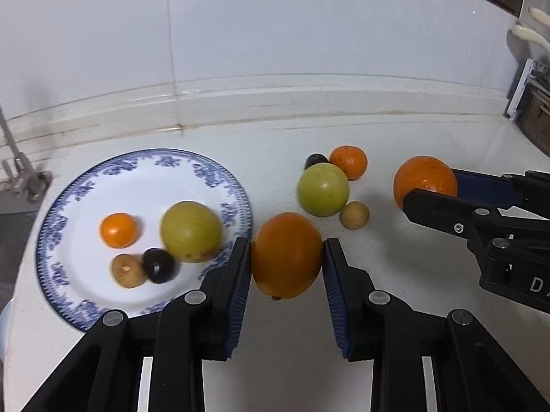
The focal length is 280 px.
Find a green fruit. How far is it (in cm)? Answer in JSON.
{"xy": [323, 189], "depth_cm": 24.6}
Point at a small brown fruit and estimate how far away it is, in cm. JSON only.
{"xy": [355, 215], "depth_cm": 24.5}
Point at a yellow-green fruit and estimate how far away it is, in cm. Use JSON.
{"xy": [191, 231], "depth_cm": 19.0}
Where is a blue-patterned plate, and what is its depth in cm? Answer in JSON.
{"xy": [199, 169], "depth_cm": 28.8}
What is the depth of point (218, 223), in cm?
20.8
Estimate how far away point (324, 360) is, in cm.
16.3
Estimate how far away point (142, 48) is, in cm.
29.2
